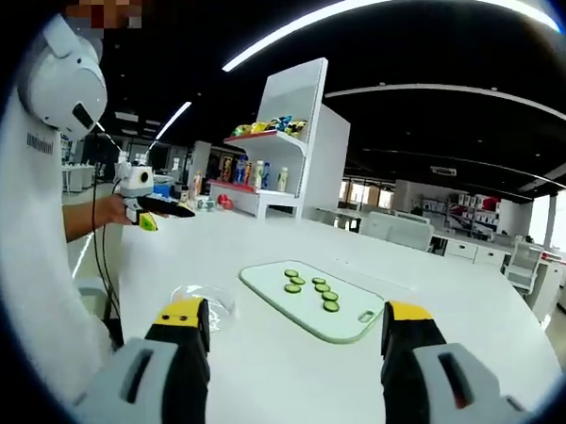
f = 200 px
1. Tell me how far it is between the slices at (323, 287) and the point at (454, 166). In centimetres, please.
Around 599.9 centimetres
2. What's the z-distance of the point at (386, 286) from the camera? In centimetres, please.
Around 43.1 centimetres
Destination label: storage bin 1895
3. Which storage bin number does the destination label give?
The label gives storage bin number 1895.
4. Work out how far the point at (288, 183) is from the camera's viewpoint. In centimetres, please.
Around 143.2 centimetres
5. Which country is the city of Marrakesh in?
Morocco
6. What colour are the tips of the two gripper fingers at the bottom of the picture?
The tips of the gripper fingers are yellow.
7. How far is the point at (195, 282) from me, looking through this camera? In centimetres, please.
Around 34.2 centimetres
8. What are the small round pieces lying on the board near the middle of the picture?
Cucumber slices
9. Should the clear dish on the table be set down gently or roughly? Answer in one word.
Gently
